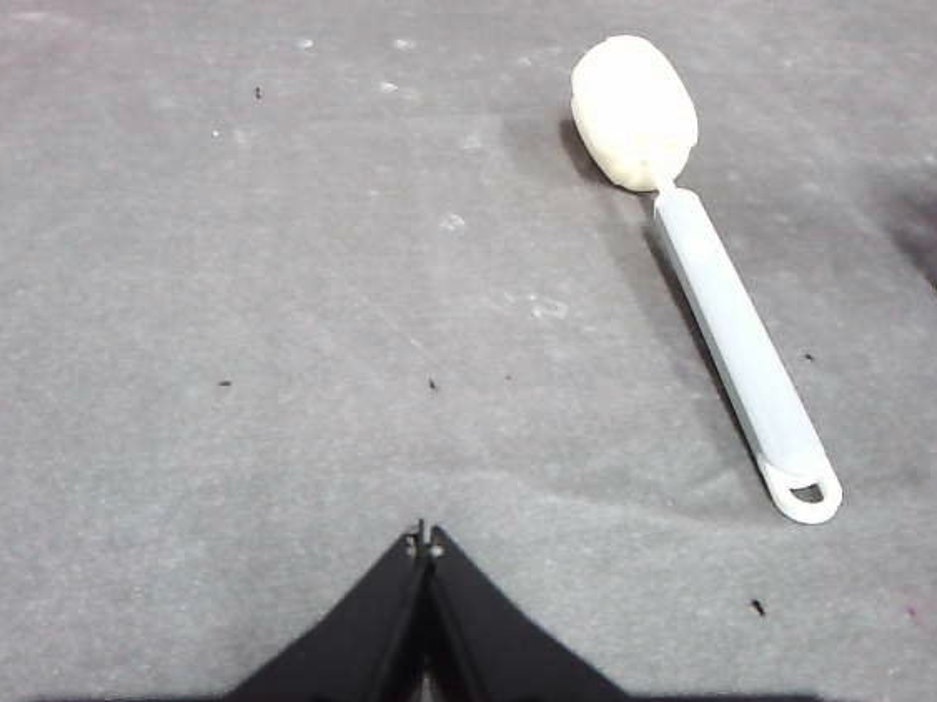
**Question:** the cup brush handle how wide
In mm, please. Leave out the unit.
**Answer:** 19

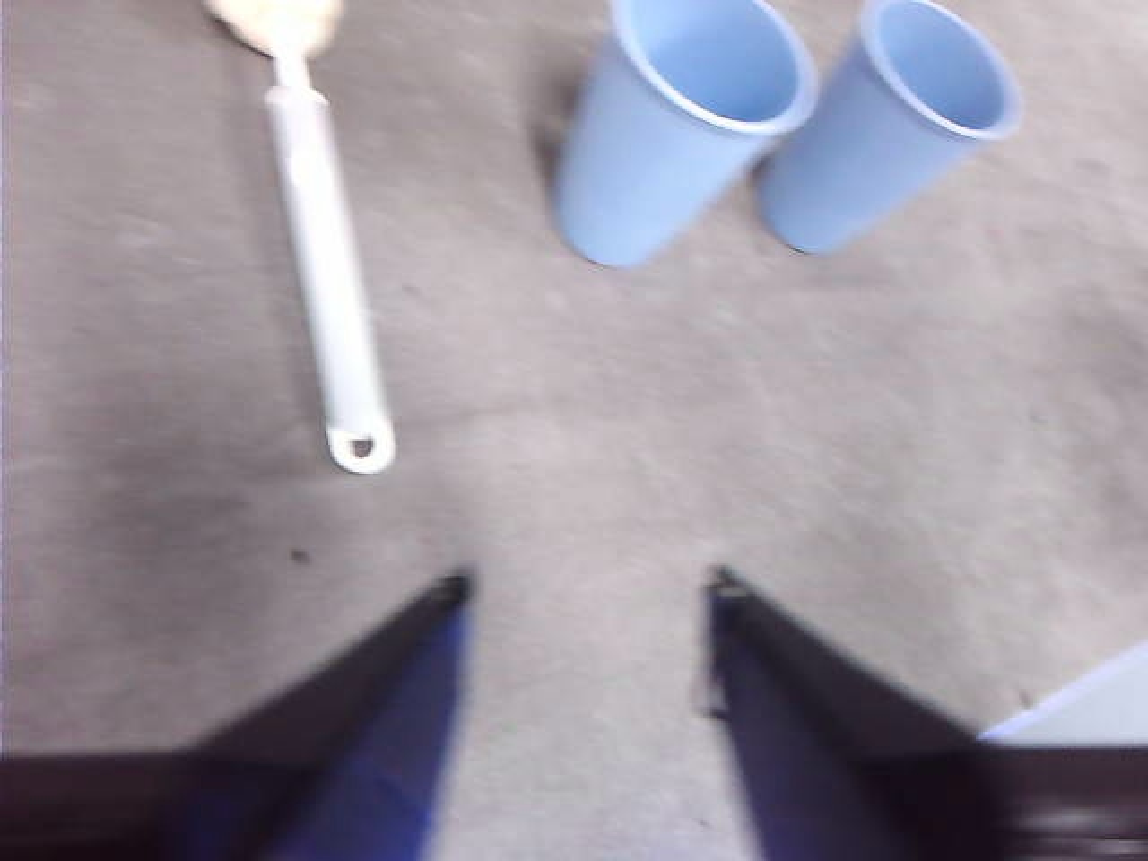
**Question:** the brush handle how wide
In mm, please. Leave out the unit.
**Answer:** 22

